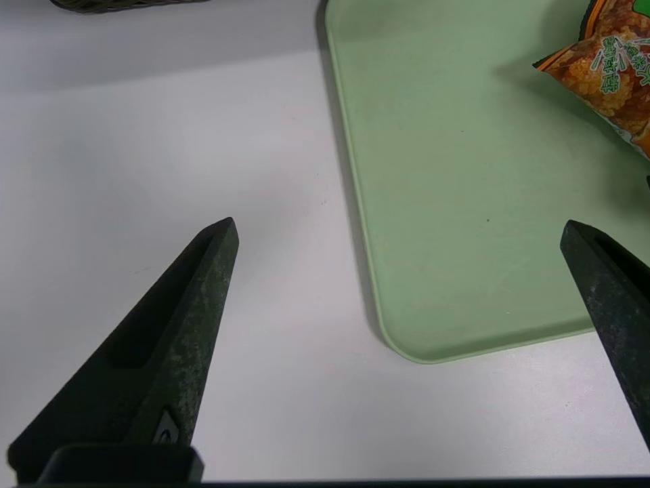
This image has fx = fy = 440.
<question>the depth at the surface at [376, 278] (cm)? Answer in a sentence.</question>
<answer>It's 29.4 centimetres away.</answer>
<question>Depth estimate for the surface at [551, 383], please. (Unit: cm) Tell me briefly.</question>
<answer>Looks like 28.7 centimetres.</answer>
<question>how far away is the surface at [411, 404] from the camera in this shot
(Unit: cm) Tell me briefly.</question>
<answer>28.9 centimetres, roughly.</answer>
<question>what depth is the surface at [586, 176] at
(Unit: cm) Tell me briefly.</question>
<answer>Maybe 29.4 centimetres.</answer>
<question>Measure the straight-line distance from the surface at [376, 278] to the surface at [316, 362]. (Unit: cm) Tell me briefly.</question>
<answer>About 6.9 centimetres, straight-line.</answer>
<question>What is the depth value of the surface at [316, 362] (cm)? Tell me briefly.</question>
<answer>29.4 centimetres or so.</answer>
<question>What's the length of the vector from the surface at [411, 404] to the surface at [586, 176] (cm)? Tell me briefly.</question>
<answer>roughly 20.2 centimetres</answer>
